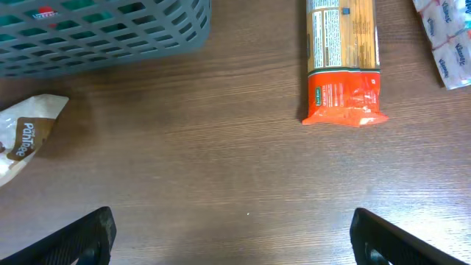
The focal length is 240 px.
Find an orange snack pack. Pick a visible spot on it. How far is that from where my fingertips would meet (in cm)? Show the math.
Where the fingertips would meet: pixel (232, 219), depth ≈ 9.5 cm
Orange snack pack: pixel (342, 32), depth ≈ 29.8 cm
Ahead = object depth - fingertip depth = 29.8 - 9.5 = 20.3 cm
Right of the fingertips ≈ 13.7 cm
Down from the fingertips ≈ -16.0 cm
Distance = √(ahead² + right² + down²) = √(20.3² + 13.7² + (-16.0)²) = 29.3 cm
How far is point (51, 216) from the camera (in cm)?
37.5
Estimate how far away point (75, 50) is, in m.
0.283
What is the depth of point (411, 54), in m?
0.311
